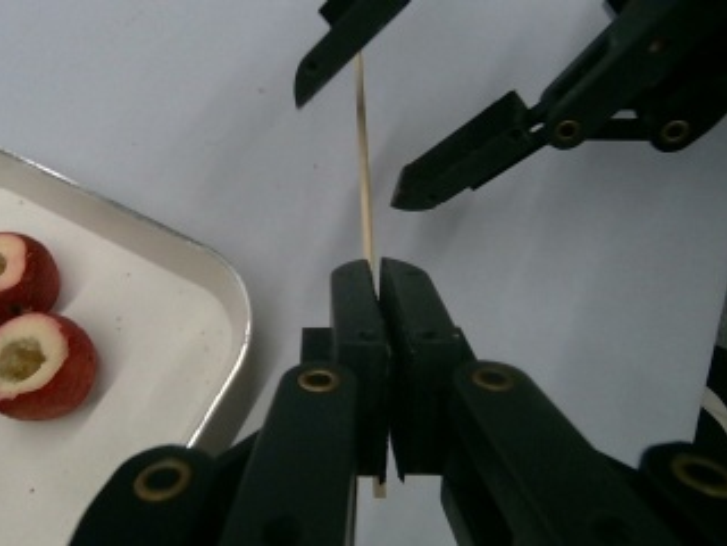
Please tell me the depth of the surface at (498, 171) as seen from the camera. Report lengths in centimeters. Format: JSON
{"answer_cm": 13.5}
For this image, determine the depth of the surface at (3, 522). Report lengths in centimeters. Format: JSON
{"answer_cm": 13.0}
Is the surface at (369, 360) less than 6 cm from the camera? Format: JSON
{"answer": false}
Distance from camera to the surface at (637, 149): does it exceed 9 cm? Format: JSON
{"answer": true}
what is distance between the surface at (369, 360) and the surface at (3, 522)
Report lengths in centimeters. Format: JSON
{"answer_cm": 13.0}
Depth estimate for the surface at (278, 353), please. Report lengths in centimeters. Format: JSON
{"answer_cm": 15.8}
